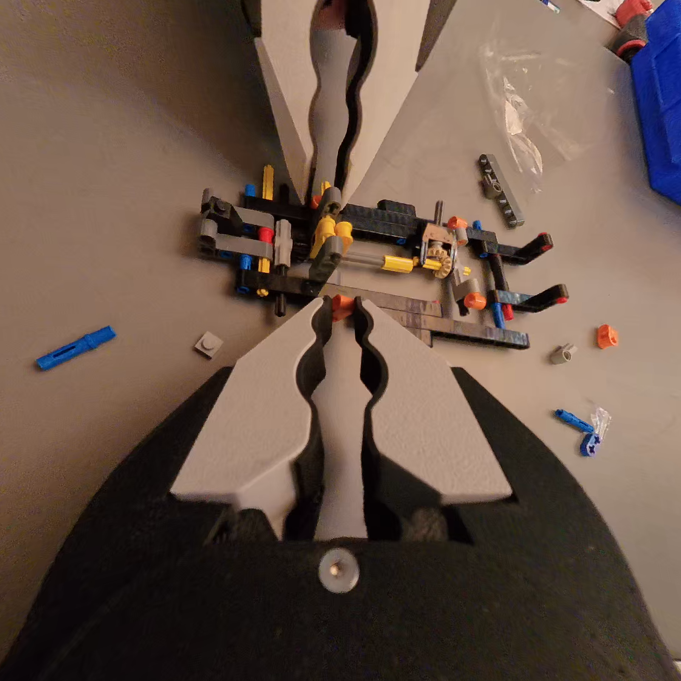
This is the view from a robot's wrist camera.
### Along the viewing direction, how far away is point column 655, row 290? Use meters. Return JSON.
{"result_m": 0.265}

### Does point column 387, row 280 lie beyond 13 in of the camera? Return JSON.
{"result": false}

